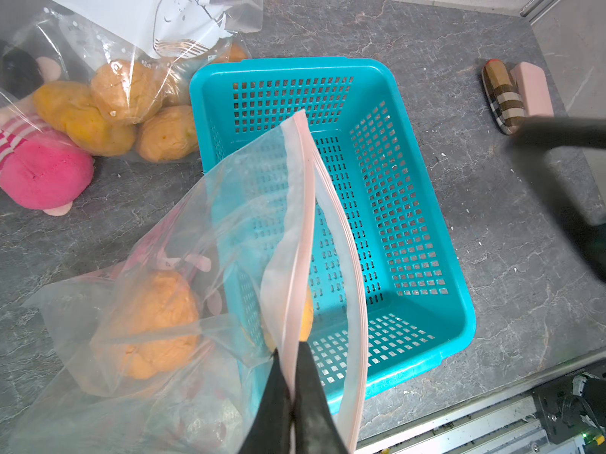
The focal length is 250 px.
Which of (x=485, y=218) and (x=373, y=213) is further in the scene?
(x=485, y=218)

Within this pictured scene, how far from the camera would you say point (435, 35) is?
1.793 ft

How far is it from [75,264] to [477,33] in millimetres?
872

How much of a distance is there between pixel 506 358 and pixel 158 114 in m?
0.597

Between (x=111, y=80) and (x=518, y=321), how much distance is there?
0.640 m

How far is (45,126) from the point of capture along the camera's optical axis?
253 millimetres

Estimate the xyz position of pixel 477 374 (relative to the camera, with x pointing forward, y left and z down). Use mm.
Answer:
(400, -260, 207)

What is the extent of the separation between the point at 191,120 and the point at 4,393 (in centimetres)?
33.1

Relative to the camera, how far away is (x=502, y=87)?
0.511 metres

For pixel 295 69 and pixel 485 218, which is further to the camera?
pixel 485 218

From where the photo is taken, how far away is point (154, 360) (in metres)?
0.266

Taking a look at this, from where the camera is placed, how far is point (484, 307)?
0.430 meters

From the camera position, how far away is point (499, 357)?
41.7cm

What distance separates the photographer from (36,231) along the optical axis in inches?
11.41

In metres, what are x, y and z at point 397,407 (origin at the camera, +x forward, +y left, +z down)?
(0.357, -0.126, 0.227)

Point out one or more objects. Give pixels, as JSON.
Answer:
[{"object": "zipper bag", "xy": [206, 243]}]

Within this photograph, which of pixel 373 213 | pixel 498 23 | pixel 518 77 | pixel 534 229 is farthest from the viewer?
pixel 498 23

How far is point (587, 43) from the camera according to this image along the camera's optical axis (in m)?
0.604
